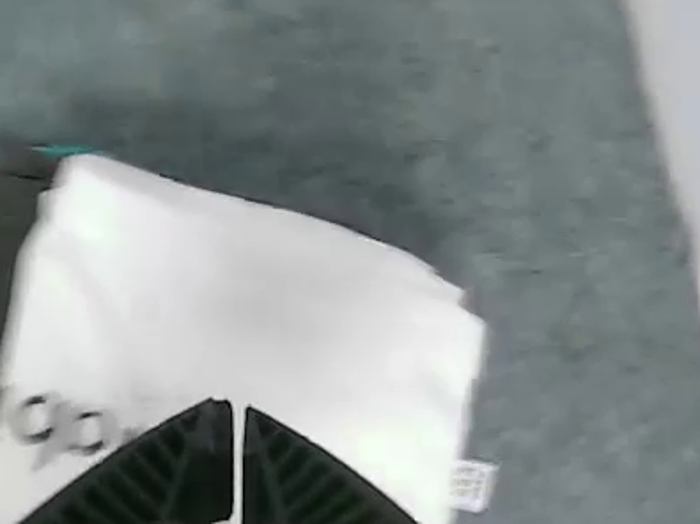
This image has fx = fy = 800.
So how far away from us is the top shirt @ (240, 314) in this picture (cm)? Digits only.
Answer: 23.4
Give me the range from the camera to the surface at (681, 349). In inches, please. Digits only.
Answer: 15.6
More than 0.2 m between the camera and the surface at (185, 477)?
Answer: Nope
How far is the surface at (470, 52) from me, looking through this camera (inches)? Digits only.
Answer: 14.7
